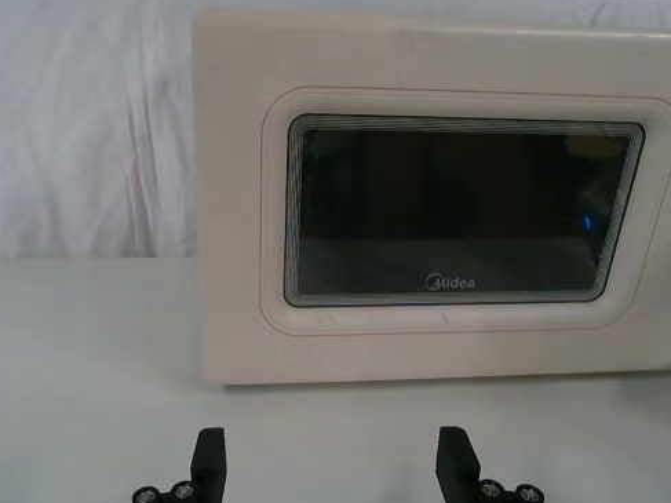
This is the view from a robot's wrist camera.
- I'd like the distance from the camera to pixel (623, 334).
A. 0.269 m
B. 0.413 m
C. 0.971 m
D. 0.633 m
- B
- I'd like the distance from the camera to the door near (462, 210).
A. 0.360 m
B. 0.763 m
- A
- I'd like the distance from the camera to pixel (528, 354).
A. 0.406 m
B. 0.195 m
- A
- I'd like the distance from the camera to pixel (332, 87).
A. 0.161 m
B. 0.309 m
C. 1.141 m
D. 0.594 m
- B
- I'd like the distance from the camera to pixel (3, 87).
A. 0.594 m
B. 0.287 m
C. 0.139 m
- A
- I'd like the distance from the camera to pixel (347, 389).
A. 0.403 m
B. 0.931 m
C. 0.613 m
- A
